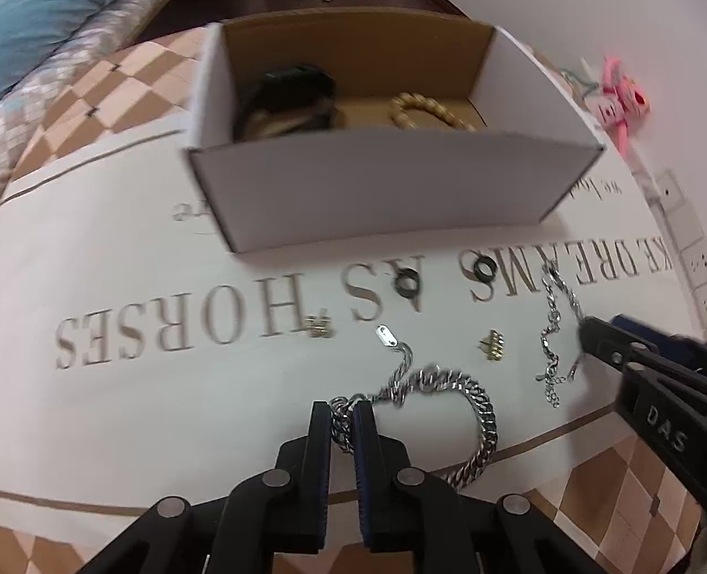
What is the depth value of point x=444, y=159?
~12 centimetres
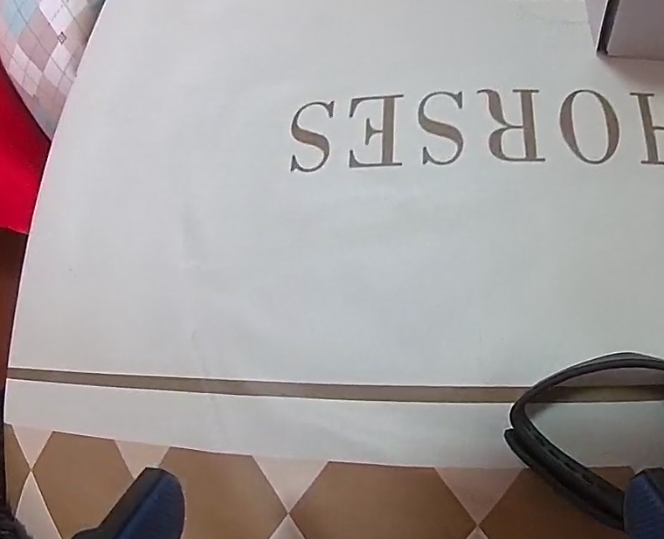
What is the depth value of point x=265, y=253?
~19 centimetres
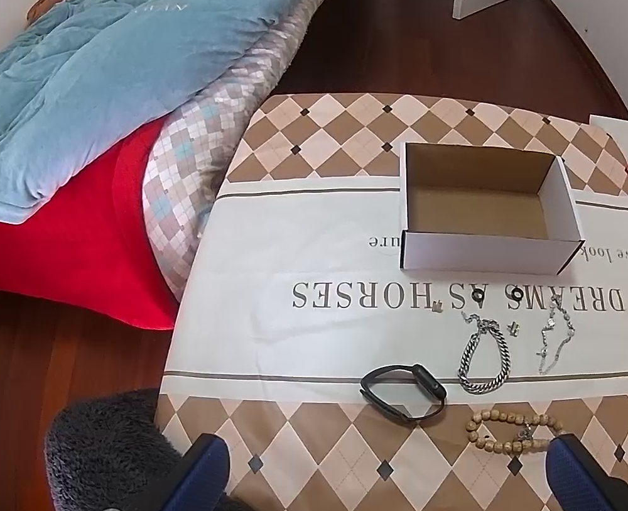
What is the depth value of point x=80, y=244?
~57 centimetres
